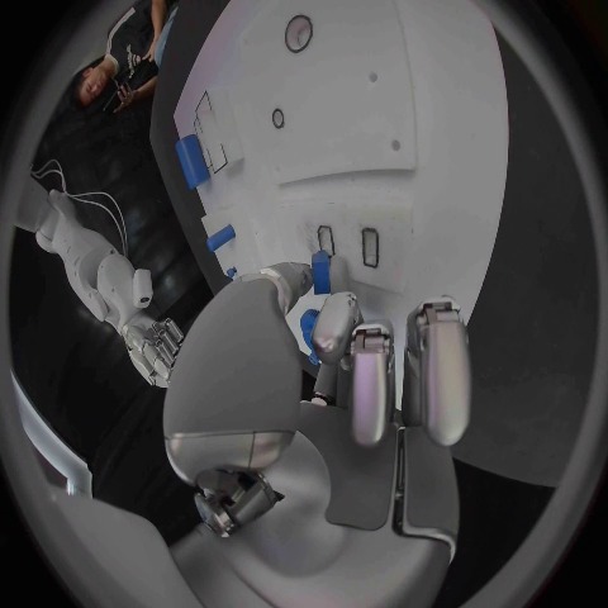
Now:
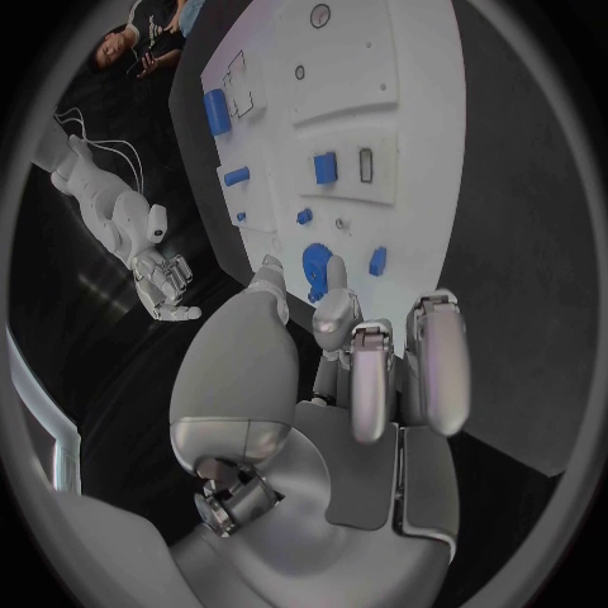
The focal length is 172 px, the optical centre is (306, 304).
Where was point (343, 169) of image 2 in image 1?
[342, 248]
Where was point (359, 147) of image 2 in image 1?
[361, 225]
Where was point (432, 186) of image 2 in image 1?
[451, 275]
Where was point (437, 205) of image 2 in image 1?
[454, 295]
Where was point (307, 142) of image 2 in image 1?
[295, 210]
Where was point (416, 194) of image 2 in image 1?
[430, 281]
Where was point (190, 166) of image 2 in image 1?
[177, 208]
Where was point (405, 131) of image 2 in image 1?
[423, 205]
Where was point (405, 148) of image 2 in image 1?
[422, 228]
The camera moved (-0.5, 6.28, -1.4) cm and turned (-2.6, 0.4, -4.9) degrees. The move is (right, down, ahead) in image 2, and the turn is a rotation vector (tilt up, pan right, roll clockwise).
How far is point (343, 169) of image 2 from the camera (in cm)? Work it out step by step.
In image 1: (342, 248)
Lens distortion: too large to triangulate
Depth by eye ≈ 13.8 cm
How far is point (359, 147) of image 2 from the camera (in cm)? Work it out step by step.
In image 1: (361, 225)
Lens distortion: too large to triangulate
Depth by eye ≈ 11.8 cm
